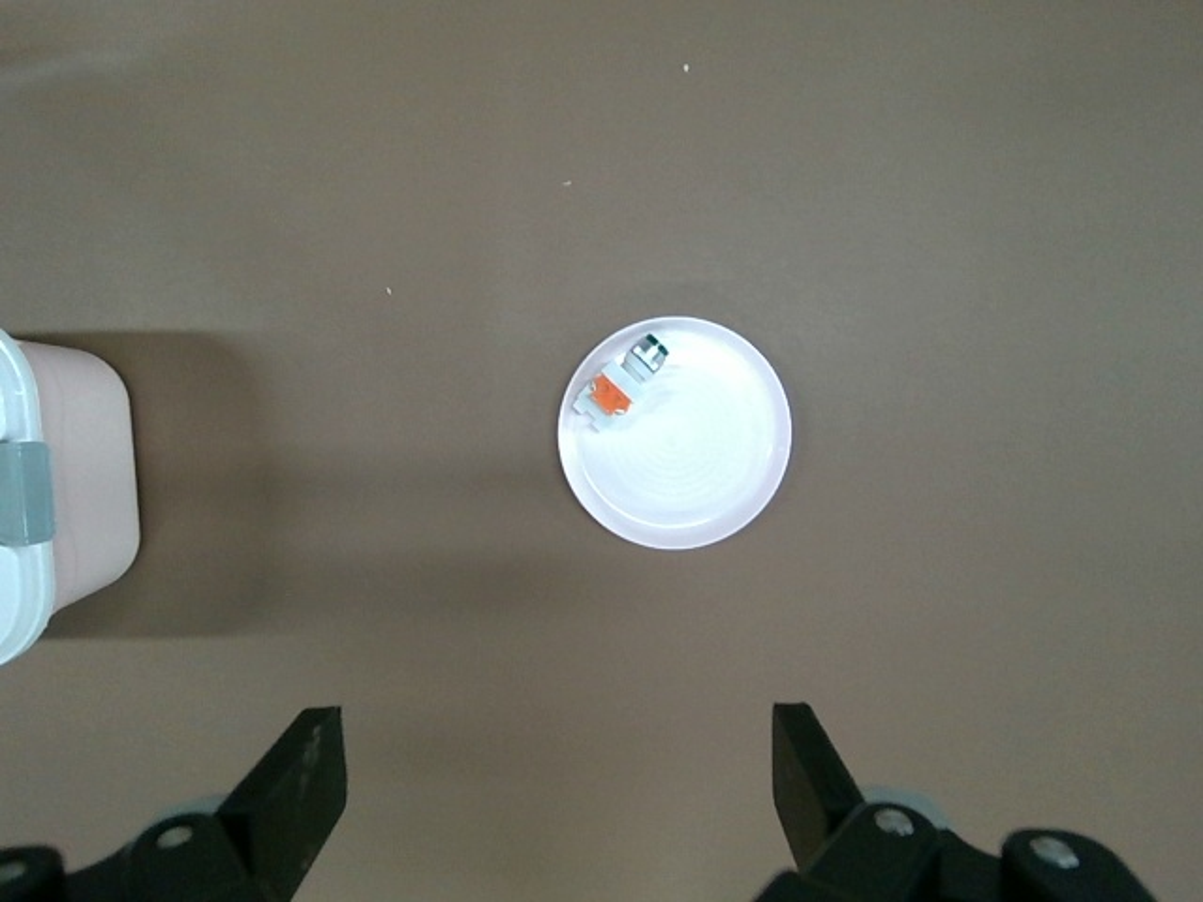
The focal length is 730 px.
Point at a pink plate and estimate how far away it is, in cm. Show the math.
Pixel: (696, 470)
Edge pixels: (591, 516), (757, 350)
Size in pixels = √((757 - 591)² + (516 - 350)²) = 235 px
Real size ≈ 18.7 cm
Depth = focal length × real size / size in pixels = 730 × 18.7 / 235 = 58.1 cm
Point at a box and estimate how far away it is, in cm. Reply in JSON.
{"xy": [59, 489], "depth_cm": 49.7}
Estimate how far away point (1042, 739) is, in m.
0.610
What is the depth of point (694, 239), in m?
0.582
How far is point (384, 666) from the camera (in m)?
0.616
